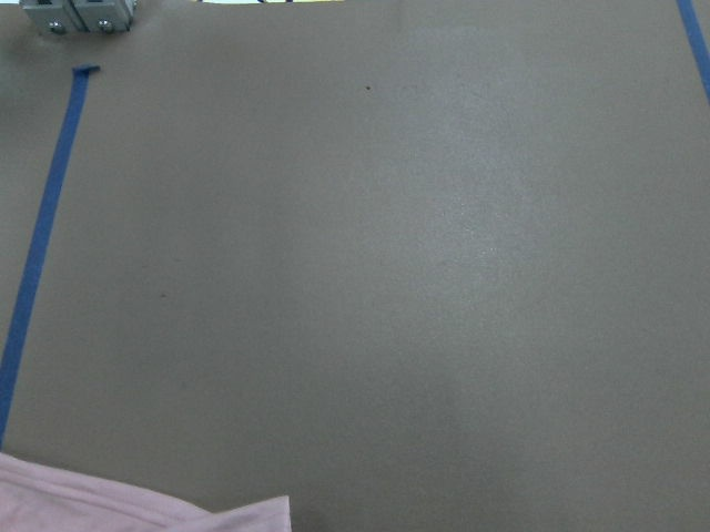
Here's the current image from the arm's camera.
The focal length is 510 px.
(1) In this picture, how far from the camera is the spot at pixel (202, 22)?
Solution: Roughly 353 millimetres
(2) The spot at pixel (10, 187) and the spot at pixel (449, 246): distance?
Solution: Roughly 261 millimetres
(3) Depth to the spot at pixel (251, 389), please.
Solution: Roughly 254 millimetres
(4) Is the spot at pixel (206, 162) out past 600 millimetres from the camera? (yes/no)
Solution: No
(5) Can you tell how far the spot at pixel (449, 246) is from the camera?
Solution: Roughly 283 millimetres
